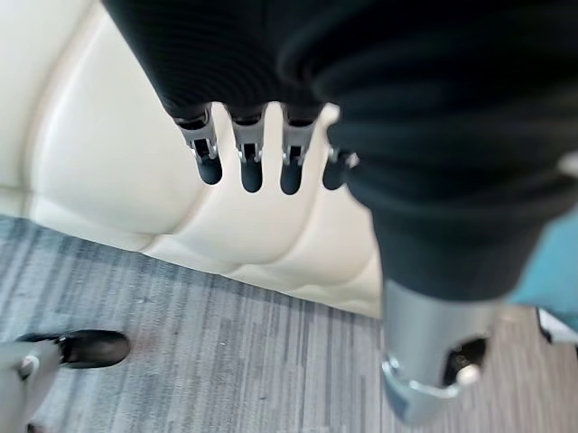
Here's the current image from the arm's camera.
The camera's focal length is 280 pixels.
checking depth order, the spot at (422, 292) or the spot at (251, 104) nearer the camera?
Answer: the spot at (422, 292)
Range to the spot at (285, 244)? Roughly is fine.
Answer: about 0.43 m
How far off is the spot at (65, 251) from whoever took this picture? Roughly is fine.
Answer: about 0.53 m
